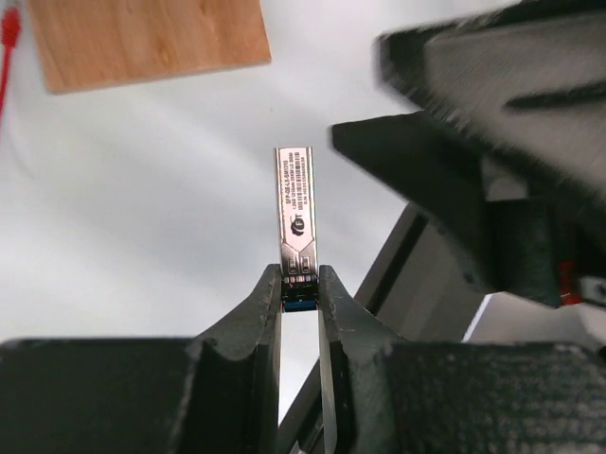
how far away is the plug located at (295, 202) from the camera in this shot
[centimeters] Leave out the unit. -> 13.1
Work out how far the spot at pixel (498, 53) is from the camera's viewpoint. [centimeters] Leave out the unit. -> 9.7
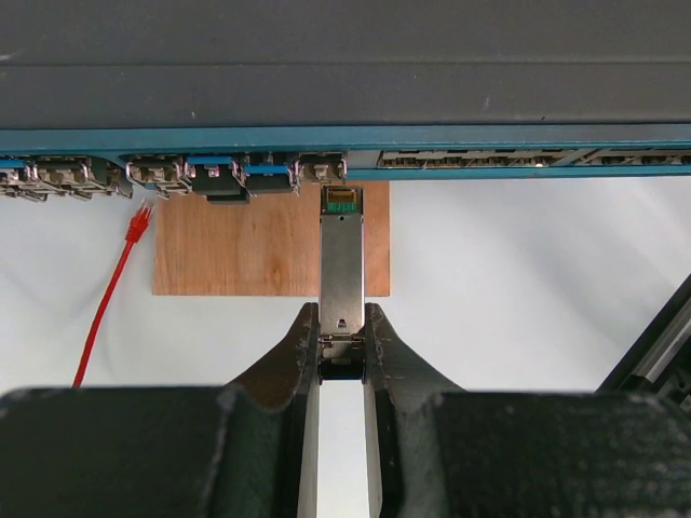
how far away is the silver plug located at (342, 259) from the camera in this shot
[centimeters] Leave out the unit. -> 13.0
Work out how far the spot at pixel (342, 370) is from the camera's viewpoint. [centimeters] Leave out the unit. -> 12.6
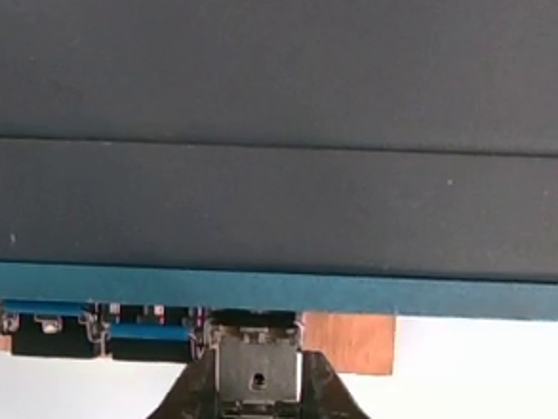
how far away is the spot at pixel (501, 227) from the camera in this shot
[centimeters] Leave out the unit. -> 9.3
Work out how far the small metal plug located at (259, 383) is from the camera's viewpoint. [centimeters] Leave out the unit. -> 12.2
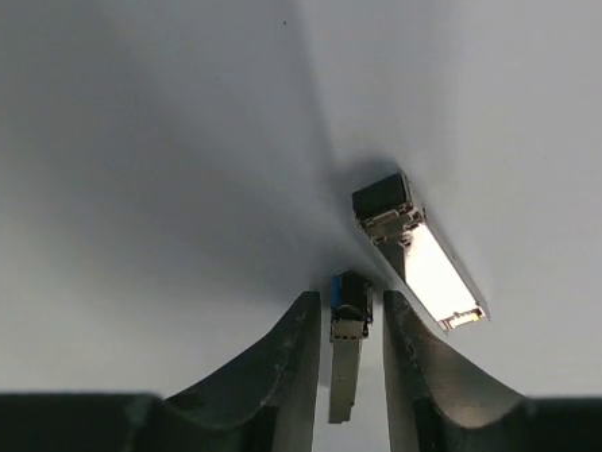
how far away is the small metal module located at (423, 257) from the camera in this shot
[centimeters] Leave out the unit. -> 12.9
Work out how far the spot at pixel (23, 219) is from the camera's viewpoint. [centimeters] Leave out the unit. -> 13.5
